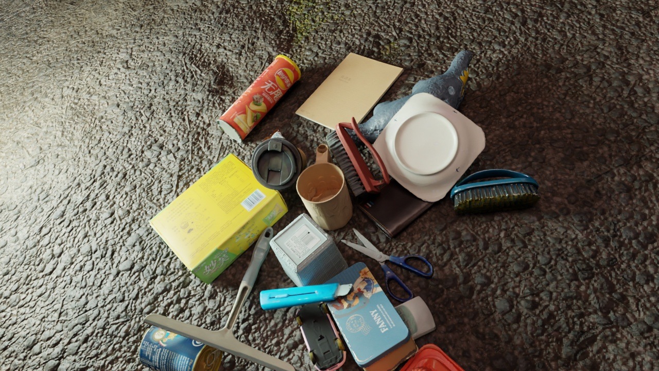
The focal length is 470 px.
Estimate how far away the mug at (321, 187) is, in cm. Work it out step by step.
Edges: (322, 143), (333, 230)
Physical span parallel to the image plane ≈ 15.8 cm
Apparent span = √((333 - 322)² + (230 - 143)²) = 88 px
Distance = focal length × physical span / apparent span = 470 × 15.8 / 88 = 84.4 cm
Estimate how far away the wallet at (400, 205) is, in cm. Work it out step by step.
Edges: (389, 237), (432, 202)
Physical span parallel to the image plane ≈ 9.9 cm
Apparent span = √((432 - 389)² + (237 - 202)²) = 55 px
Distance = focal length × physical span / apparent span = 470 × 9.9 / 55 = 84.6 cm
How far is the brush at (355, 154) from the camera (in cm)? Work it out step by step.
Edges: (339, 122), (377, 193)
Physical span parallel to the image plane ≈ 14.5 cm
Apparent span = √((377 - 339)² + (193 - 122)²) = 81 px
Distance = focal length × physical span / apparent span = 470 × 14.5 / 81 = 84.1 cm
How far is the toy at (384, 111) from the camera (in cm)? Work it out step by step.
Edges: (329, 144), (472, 53)
Physical span parallel to the image plane ≈ 33.1 cm
Apparent span = √((472 - 329)² + (144 - 53)²) = 169 px
Distance = focal length × physical span / apparent span = 470 × 33.1 / 169 = 92.1 cm
